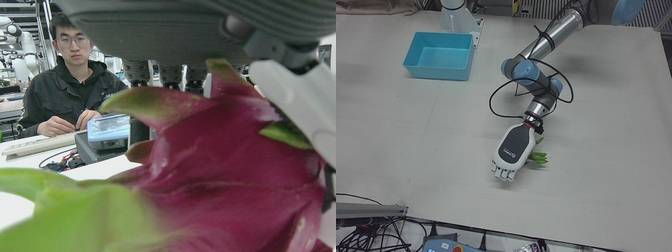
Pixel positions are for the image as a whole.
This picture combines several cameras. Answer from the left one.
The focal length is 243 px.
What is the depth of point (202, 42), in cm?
8.6
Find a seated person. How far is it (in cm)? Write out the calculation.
Position in the image: (68, 89)
Edges: (17, 125), (91, 50)
Size in pixels = sqrt((91 - 17)**2 + (125 - 50)**2) = 105 px
Physical size ~ 50.6 cm
Distance = focal length * physical size / size in pixels = 243 * 50.6 / 105 = 117.1 cm
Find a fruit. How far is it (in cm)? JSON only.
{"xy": [236, 179], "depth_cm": 9.1}
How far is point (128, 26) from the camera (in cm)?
8.0
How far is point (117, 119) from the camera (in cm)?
63.5
